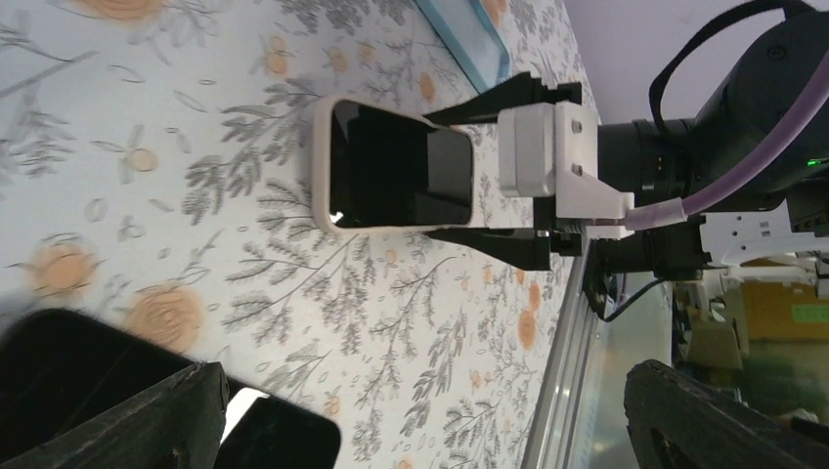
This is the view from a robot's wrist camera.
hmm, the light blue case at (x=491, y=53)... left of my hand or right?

Right.

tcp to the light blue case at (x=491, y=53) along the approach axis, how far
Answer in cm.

About 38.6 cm.

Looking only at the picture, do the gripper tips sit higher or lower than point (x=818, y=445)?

Higher.

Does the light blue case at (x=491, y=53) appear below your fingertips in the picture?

No.

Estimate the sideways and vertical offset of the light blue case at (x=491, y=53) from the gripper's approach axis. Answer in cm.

Right 6.8 cm / up 5.7 cm.

